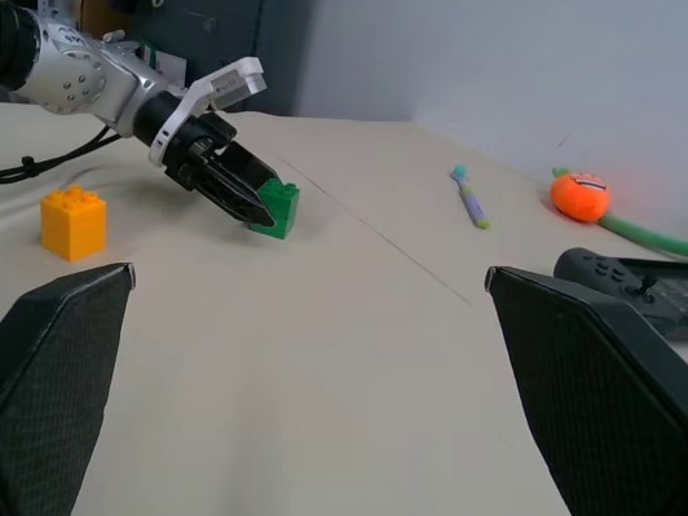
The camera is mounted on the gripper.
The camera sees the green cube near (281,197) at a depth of 41.5 cm.
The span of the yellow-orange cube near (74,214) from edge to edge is 4.0 cm.
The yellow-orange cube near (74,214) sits 32.9 cm from the camera.
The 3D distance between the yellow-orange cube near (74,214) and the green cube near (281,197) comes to 16.0 cm.
